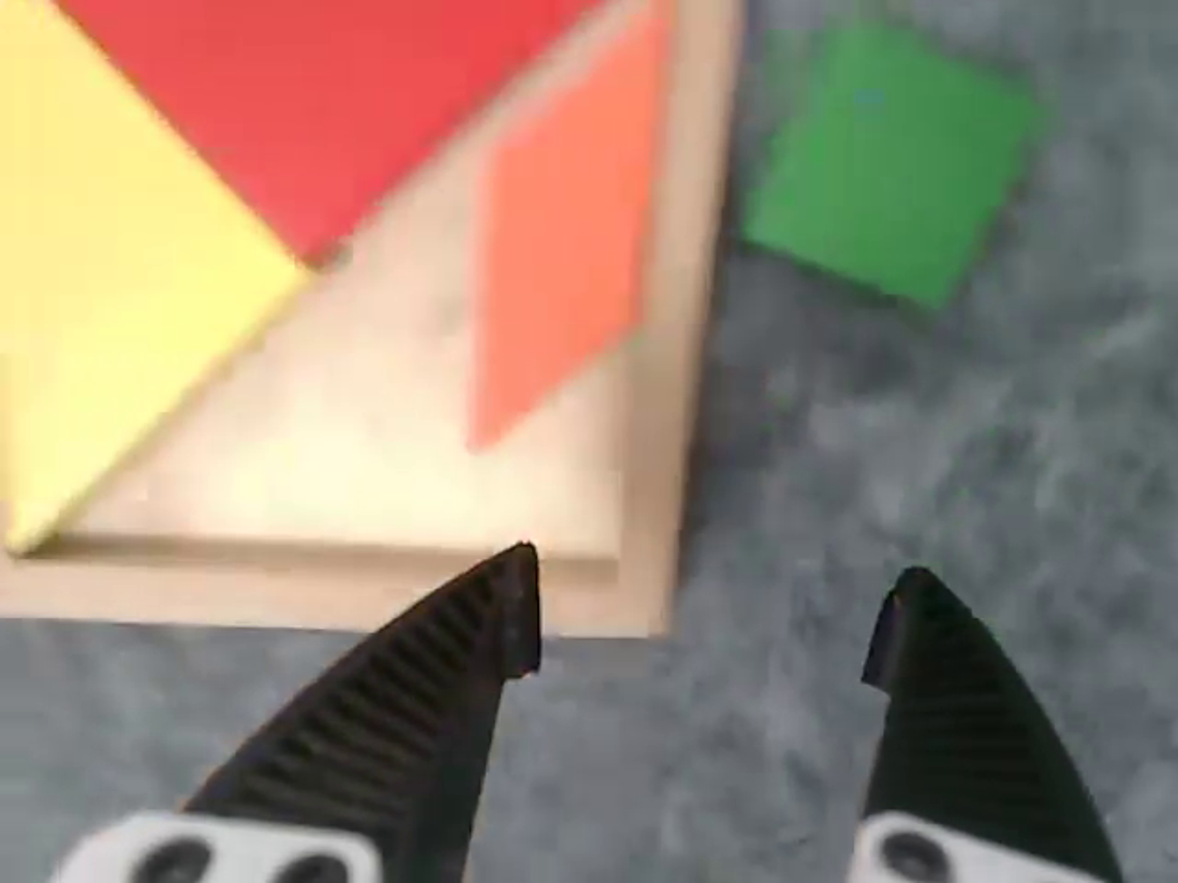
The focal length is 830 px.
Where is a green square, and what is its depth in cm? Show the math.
Location: (893, 155)
Opposite edges: (793, 117), (993, 214)
Size in the image = sqrt((993 - 793)^2 + (214 - 117)^2) = 222 px
Physical size: about 3.6 cm
Depth = focal length * physical size / size in the image = 830 * 3.6 / 222 = 13.5 cm
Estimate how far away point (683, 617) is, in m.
0.16
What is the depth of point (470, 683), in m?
0.10
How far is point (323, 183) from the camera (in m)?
0.13
